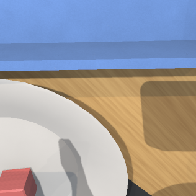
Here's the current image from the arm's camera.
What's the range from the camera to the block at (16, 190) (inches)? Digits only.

8.2

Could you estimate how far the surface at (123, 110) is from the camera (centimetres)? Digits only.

20.4

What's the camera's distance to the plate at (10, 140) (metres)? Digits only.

0.215

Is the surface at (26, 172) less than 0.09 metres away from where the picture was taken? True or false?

false

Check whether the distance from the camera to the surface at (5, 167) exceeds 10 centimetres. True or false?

true

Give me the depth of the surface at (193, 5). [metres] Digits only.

0.161

